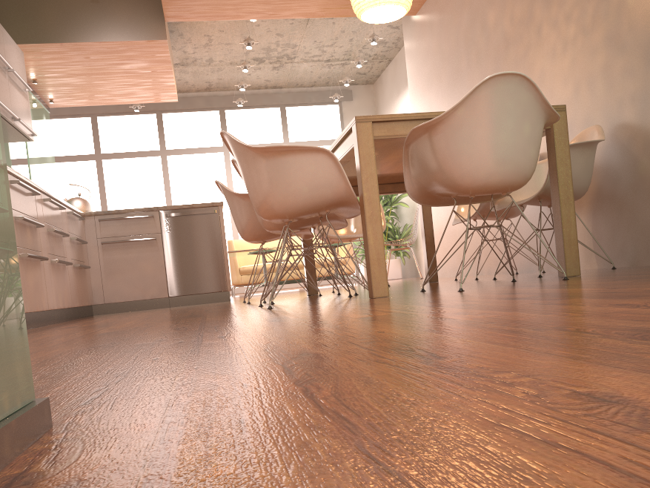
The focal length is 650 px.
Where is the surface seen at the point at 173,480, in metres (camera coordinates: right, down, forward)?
(-0.09, 0.14, 0.37)

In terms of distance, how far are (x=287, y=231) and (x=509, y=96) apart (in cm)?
115

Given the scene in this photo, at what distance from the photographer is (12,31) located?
647 centimetres

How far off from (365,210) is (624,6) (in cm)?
208

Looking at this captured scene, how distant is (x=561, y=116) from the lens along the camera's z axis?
313 centimetres

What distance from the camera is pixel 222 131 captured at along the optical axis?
3.14m

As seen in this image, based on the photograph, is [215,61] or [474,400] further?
[215,61]

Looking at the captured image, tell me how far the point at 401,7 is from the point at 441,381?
4.26 meters

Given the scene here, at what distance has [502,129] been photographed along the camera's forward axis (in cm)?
275

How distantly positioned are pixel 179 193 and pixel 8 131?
18.4ft

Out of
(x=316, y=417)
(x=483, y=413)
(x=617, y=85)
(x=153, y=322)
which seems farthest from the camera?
(x=617, y=85)

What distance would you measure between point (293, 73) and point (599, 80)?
23.6 feet

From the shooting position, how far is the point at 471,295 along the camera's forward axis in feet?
7.37

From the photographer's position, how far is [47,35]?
652 cm

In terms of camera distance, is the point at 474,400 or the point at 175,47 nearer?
the point at 474,400

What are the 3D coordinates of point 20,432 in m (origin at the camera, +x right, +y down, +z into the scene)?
(-0.23, 0.14, 0.48)

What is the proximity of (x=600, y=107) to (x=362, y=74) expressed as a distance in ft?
24.2

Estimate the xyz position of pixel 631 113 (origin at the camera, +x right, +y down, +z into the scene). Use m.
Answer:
(1.74, -0.74, 3.74)

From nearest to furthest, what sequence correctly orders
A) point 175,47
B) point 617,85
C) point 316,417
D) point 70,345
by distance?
point 316,417, point 70,345, point 617,85, point 175,47

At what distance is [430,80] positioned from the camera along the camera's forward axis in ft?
22.6

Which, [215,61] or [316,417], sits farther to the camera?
[215,61]

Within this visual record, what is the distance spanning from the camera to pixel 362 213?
2982 mm

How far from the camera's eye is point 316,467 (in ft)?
1.19
